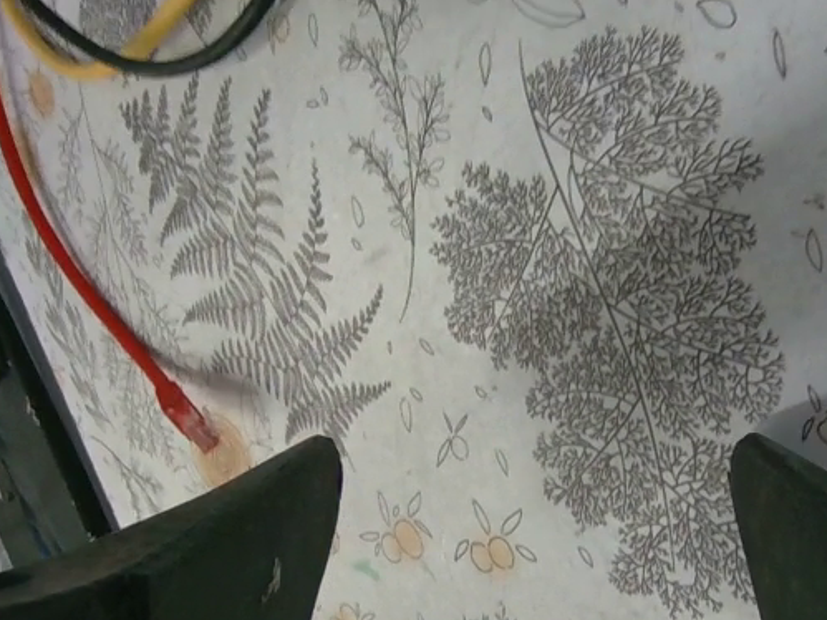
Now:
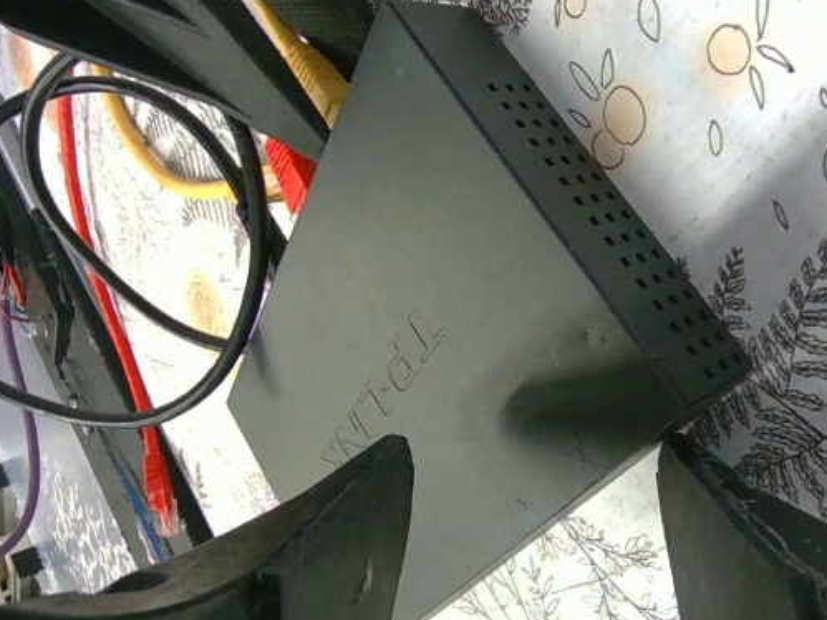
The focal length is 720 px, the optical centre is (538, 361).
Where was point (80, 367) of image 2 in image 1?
[3, 426]
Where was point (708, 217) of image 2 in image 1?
out of view
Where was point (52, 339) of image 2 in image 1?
out of view
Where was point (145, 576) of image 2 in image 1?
on the gripper
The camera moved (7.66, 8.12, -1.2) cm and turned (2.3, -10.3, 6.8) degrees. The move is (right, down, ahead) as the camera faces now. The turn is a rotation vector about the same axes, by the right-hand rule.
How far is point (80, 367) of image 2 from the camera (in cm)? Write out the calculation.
Same point in image 1: (3, 426)
Lens distortion: small
Corrected for the turn = (3, 426) rotated by (-2.3, 10.3, -6.8) degrees = (191, 497)
Shift in y = 497 − 367 = 130 px
Pixels from centre = 497 − 361 = 136 px
Depth = (focal length × move down − pixels from centre × move ahead) ÷ shift = (720 × 8.12 − 136 × (-1.2)) ÷ 130 = (5846.4 − (-163.2)) ÷ 130 = 6009.6 ÷ 130 = 46.2 cm
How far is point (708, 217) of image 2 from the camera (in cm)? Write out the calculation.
Same point in image 1: out of view, so can't triangulate
Depth by eye ≈ 13.3 cm
